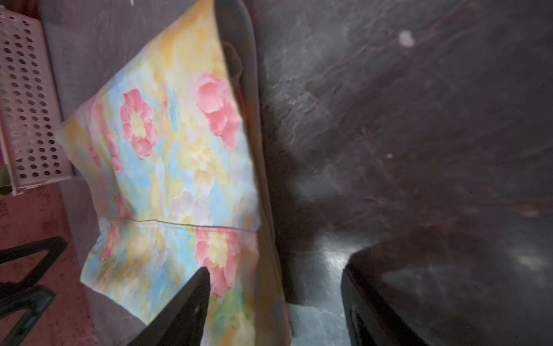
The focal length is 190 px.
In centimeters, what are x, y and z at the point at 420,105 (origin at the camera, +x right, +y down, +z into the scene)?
(5.4, -2.1, 7.1)

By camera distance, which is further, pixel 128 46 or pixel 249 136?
pixel 128 46

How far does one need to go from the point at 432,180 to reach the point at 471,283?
1.43 inches

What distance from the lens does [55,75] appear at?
1.296ft

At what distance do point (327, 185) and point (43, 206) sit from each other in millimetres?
860

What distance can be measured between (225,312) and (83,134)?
10.09 inches

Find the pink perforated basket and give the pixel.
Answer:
(29,104)

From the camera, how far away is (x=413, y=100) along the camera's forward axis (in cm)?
7.2

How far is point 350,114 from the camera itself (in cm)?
8.5

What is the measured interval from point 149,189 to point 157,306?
0.291 feet

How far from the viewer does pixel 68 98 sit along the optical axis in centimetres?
35.8

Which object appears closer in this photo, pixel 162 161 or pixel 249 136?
pixel 249 136

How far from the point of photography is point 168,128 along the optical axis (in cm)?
12.9

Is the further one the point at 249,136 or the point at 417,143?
the point at 249,136

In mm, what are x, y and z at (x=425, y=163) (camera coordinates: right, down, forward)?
(57, -2, 72)

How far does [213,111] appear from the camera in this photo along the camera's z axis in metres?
0.101

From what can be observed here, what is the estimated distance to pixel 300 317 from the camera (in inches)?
4.54

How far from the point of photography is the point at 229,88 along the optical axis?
91 millimetres
